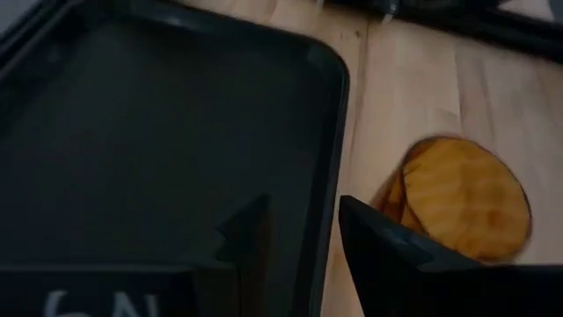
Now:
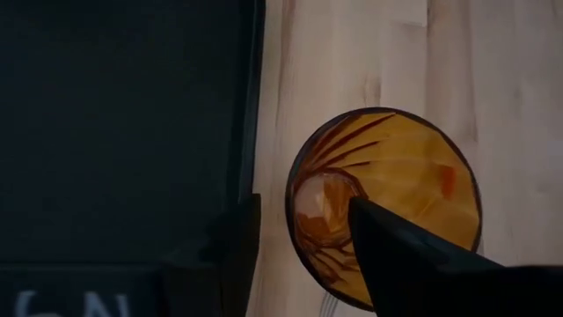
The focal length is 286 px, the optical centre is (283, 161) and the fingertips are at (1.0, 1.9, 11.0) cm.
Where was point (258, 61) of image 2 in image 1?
[342, 118]
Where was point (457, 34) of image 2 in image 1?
[483, 126]
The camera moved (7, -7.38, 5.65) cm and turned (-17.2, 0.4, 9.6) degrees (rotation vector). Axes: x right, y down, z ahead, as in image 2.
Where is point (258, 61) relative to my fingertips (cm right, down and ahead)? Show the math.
Match in image 1: (342, 118)
Lens distortion: small
Without the rotation = (342, 118) rotated by (17.2, -0.4, -9.6) degrees = (329, 13)
Disparity in x = 329 - 258 = 71 px
Pixels from centre = 329 - 283 = 46 px
Depth = (focal length · move right - pixels from centre · move ahead) / disparity = (286 · 7 - 46 · 5.65) / 71 = (2002 - 259.9) / 71 = 1742.1 / 71 = 24.5 cm
Right of the camera = (x - centre x) · depth / focal length = (258 - 283) · 24.5 / 286 = -2.1 cm
Down from the camera = (y - centre y) · depth / focal length = (61 - 161) · 24.5 / 286 = -8.6 cm
Offset = (right, down, depth) - fingertips = (-2.1, -8.6, 24.5) - (1.0, 1.9, 11.0) = (-3.1, -10.5, 13.5) cm
If I closed now, would that point be between the fingertips? no
